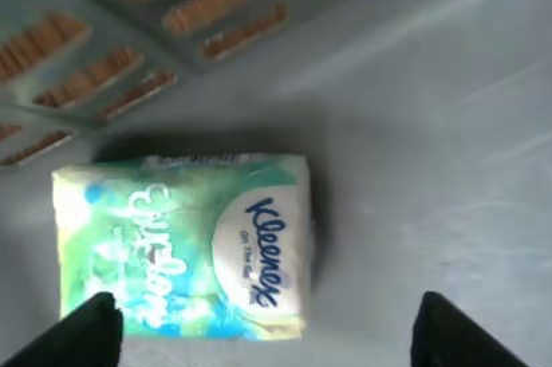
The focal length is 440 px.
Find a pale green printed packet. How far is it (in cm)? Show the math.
Location: (185, 232)
Edge pixels: (59, 247), (311, 247)
Apparent size = 311 - 59 = 252 px
Actual size ≈ 7.0 cm
Distance = focal length · actual size / apparent size = 440 · 7.0 / 252 = 12.2 cm
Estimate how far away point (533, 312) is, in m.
0.13
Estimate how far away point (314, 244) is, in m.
0.14
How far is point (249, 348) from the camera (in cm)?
14.4
